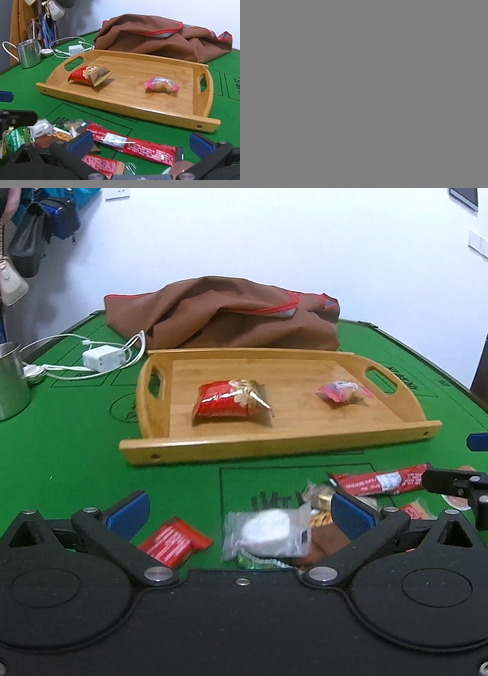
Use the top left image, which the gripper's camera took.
The actual length of the pink wrapped candy located at (160, 85) is close to 6.7 centimetres.
The photo places the red nut packet located at (89, 74) at a depth of 30.4 centimetres.
The breadth of the pink wrapped candy located at (160, 85) is about 3.0 centimetres.
Between the wooden tray located at (123, 110) and the pink wrapped candy located at (160, 85), the one that lies farther from the camera is the pink wrapped candy.
The long red bar located at (135, 146) is at a depth of 19.7 centimetres.
